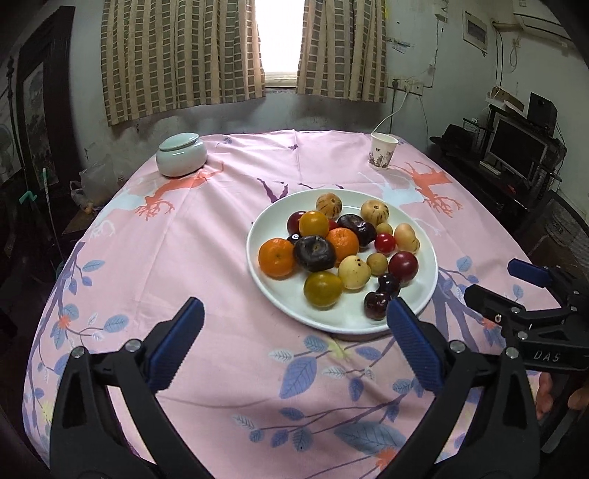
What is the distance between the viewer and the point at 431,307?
0.240 metres

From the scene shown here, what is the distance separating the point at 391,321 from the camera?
0.345 ft

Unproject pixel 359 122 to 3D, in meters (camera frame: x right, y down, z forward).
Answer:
(0.364, -0.626, 1.131)

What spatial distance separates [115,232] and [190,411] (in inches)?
13.35

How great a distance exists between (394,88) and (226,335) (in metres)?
1.376

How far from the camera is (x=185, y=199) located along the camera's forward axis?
410 millimetres

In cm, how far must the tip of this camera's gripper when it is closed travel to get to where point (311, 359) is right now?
11.4

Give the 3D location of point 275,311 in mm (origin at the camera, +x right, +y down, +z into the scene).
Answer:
(-21, 86, 240)

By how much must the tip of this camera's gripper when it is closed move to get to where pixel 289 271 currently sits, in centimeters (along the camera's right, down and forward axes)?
(-0.5, 0.8, 13.1)

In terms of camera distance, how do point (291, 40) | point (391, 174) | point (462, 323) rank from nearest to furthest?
point (462, 323) → point (391, 174) → point (291, 40)

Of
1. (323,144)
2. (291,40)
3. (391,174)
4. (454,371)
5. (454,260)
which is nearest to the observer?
(454,371)

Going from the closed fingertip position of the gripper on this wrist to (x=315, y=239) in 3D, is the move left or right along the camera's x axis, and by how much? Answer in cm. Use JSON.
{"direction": "right", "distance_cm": 2.4}

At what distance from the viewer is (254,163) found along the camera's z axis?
1.750 feet

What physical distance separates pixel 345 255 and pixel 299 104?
41.57 inches

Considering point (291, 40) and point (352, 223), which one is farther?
point (291, 40)

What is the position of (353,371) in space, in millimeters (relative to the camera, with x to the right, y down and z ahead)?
(58, 134, 186)

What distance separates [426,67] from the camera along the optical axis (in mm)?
894

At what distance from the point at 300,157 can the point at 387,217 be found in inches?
12.21

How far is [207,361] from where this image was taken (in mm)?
192

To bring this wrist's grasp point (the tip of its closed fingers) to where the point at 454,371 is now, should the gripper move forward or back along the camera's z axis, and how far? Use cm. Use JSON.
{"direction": "back", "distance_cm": 8.0}

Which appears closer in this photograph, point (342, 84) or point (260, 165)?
point (260, 165)

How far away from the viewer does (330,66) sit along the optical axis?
820mm

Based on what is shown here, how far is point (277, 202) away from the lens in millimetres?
345

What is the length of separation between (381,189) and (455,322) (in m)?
0.311

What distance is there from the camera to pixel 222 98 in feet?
2.864

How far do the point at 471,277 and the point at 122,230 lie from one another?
60.3cm

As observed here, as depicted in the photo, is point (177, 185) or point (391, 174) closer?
point (177, 185)
